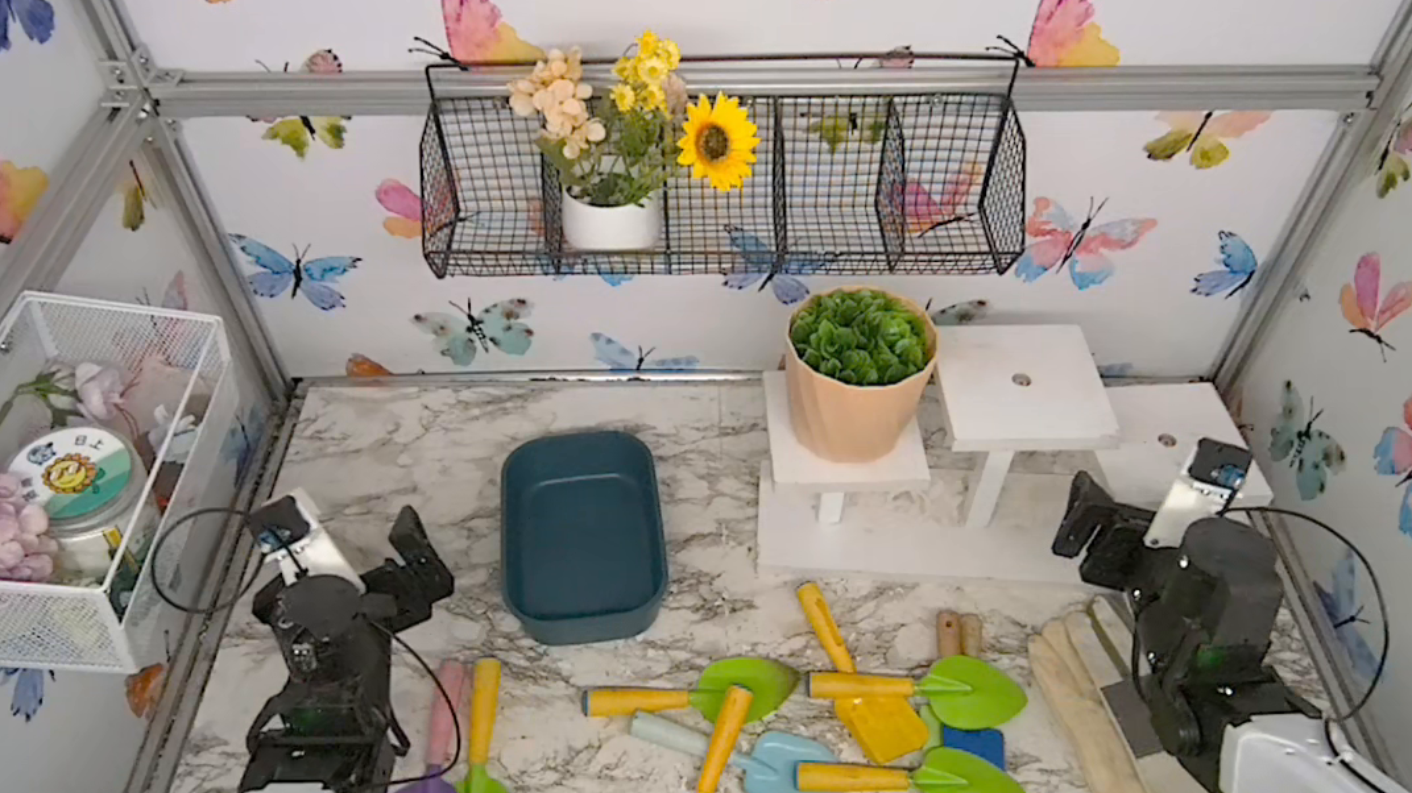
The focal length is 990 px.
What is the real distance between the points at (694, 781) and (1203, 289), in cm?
81.9
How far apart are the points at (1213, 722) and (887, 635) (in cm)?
40.7
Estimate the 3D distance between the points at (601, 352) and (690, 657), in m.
0.441
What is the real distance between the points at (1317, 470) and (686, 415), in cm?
70.8
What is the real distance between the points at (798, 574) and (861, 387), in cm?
28.3
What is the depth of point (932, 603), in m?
1.038
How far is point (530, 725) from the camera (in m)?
0.947
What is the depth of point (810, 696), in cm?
95.4
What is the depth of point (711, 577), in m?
1.054
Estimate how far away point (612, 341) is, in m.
1.244
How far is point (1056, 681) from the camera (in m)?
0.967
